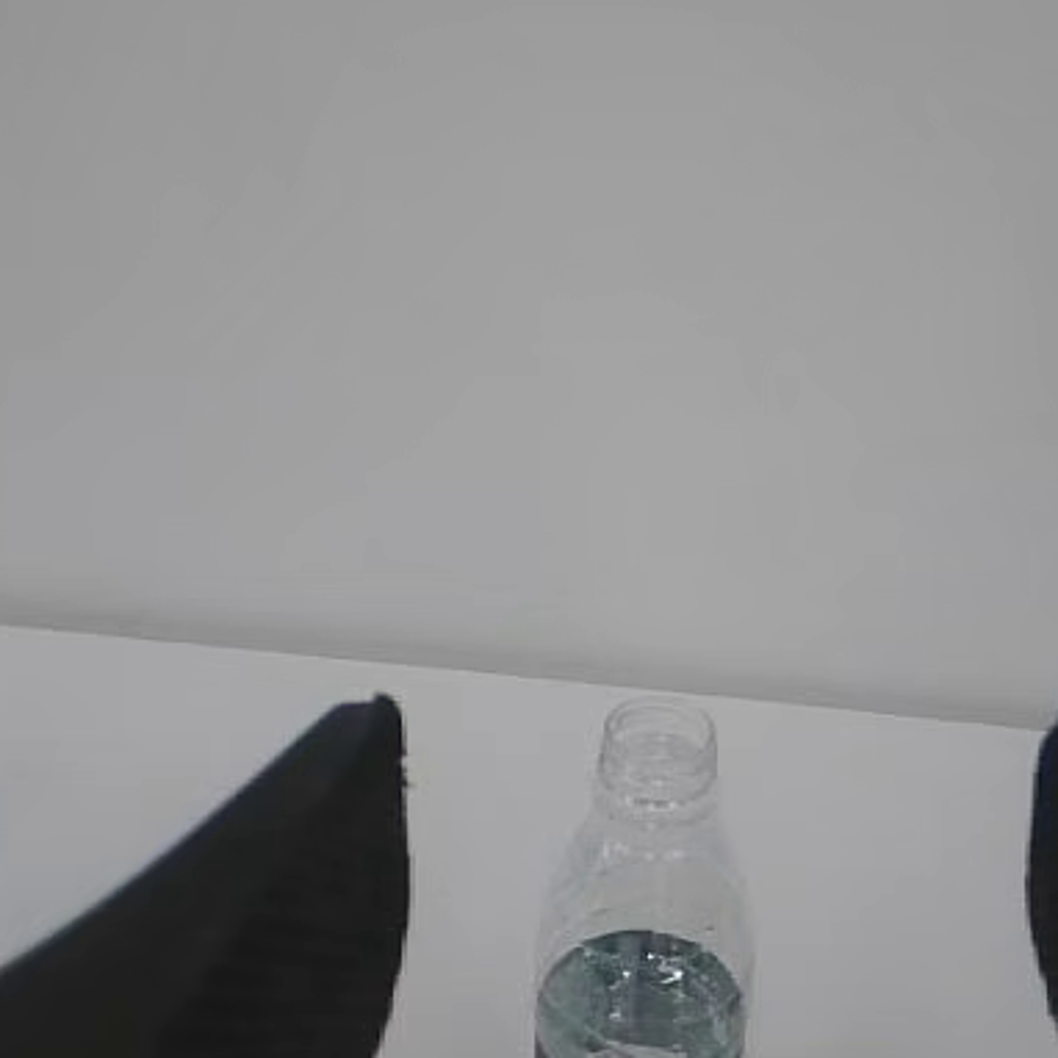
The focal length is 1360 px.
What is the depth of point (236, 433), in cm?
62.6
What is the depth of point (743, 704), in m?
0.64
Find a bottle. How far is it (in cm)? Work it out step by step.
Position in the image: (641, 954)
Endpoints: (541, 932), (751, 946)
Span in the image = √((751 − 541)² + (946 − 932)²) = 210 px
Real span ≈ 5.4 cm
Depth = focal length × real span ÷ span in the image = 1360 × 5.4 ÷ 210 = 35.0 cm
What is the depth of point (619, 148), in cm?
54.9
